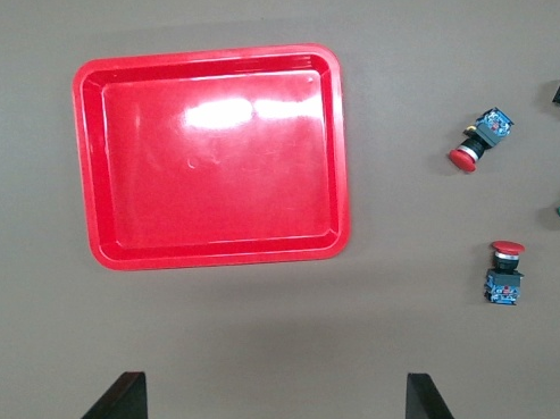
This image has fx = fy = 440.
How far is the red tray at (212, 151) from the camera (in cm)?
55.0
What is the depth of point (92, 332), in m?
0.597
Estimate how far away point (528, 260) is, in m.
0.580
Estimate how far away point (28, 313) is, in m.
0.596
